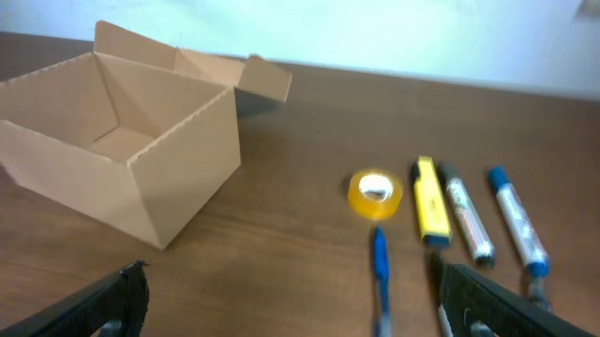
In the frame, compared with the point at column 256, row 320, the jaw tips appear higher.
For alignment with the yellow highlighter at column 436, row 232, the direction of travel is right.
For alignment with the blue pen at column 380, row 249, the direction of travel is right.
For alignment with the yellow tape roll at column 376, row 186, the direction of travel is right.
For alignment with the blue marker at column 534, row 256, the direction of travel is right.
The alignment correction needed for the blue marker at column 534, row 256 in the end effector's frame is 21.0 centimeters right and 11.1 centimeters down.
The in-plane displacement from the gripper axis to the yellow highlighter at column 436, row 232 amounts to 12.9 centimeters right and 10.1 centimeters down.
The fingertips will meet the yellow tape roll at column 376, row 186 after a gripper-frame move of 8.4 centimeters right, 8.5 centimeters down and 22.1 centimeters forward.
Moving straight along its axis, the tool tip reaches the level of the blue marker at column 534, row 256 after 14.0 centimeters.
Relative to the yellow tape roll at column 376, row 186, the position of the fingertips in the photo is lower.
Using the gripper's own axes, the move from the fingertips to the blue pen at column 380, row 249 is 7.3 centimeters right, 10.8 centimeters down and 14.5 centimeters forward.
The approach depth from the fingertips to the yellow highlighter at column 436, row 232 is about 16.1 centimeters.
